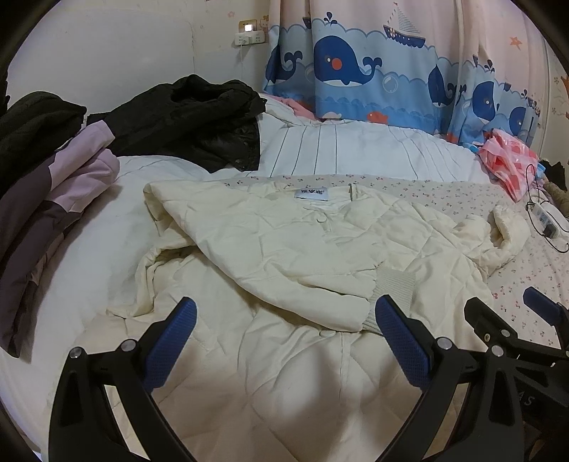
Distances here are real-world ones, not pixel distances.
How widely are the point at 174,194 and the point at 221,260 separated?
3.87 inches

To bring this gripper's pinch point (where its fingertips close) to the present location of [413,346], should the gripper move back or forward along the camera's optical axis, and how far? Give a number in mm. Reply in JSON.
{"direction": "back", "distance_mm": 72}

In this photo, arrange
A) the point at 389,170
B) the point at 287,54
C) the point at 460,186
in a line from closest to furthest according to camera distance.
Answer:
the point at 460,186 → the point at 389,170 → the point at 287,54

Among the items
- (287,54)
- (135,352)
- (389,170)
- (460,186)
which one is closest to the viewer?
(135,352)

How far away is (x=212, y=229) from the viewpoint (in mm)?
178

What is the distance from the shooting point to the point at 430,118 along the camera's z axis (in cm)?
67.2

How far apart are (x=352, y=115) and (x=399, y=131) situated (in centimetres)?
19.8

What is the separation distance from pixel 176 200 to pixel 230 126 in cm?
37.8

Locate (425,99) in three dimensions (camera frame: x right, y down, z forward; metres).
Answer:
(0.590, -0.571, 0.634)

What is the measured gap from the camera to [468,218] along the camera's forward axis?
0.271 m

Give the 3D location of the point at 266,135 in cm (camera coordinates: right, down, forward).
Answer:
(-5.7, -32.1, 64.4)

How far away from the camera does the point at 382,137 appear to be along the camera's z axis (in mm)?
608

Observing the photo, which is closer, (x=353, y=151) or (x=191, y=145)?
(x=191, y=145)

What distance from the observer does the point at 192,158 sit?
46.5cm

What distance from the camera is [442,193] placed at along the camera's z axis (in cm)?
35.4

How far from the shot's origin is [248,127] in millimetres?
542

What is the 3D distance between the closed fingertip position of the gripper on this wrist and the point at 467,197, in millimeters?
437

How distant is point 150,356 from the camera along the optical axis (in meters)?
0.057

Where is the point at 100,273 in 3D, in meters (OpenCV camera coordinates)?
(-0.212, 0.043, 0.181)

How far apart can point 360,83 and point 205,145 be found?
2.110 feet

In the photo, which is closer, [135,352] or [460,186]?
[135,352]

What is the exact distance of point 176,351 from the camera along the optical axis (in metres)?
0.076

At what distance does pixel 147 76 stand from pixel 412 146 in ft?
3.398

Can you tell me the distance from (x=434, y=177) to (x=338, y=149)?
0.286 m

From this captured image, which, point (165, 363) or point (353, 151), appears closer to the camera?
point (165, 363)

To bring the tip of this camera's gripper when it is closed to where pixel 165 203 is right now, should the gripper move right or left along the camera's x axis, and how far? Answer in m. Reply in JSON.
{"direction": "left", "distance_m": 0.118}

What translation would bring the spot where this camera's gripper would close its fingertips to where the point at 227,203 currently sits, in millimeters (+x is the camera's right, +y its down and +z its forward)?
(-58, -68, 84)
